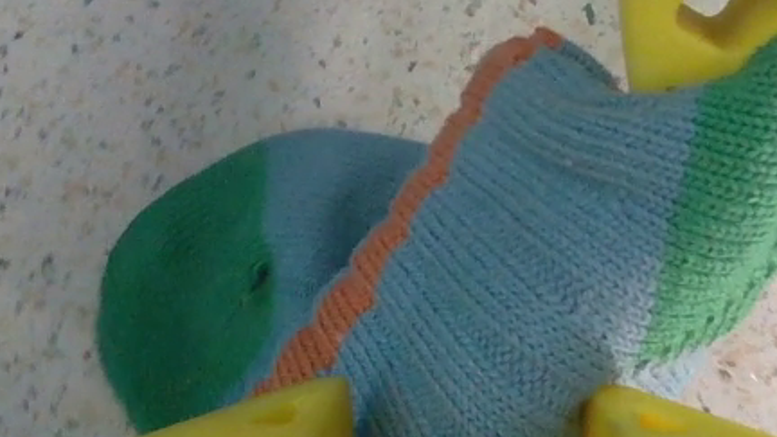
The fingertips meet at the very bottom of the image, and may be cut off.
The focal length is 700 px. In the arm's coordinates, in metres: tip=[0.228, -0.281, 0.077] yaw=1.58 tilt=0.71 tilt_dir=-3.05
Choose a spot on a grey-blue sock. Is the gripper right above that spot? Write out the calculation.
Grey-blue sock: pixel (508, 277)
Spot straight below the gripper: (462, 425)
Error right in the picture: about 0.006 m
Error up in the picture: about 0.019 m
Picture right, in the arm's axes = (cos(yaw), sin(yaw)) = (cos(1.58), sin(1.58)) = (-0.009, 1.000)
Picture up, in the arm's axes = (-sin(yaw), cos(yaw)) = (-1.000, -0.009)
Move = error right * picture right + error up * picture up = 0.006 * (-0.009, 1.000) + 0.019 * (-1.000, -0.009) = (-0.019, 0.006) m
Goal = tip + move = (0.228, -0.281) + (-0.019, 0.006) = (0.209, -0.275) m
Distance to move = sqrt((-0.019)^2 + 0.006^2) = 0.01992 m
Lined up (within 0.02 m)? 0.01992 < 0.02, so yes
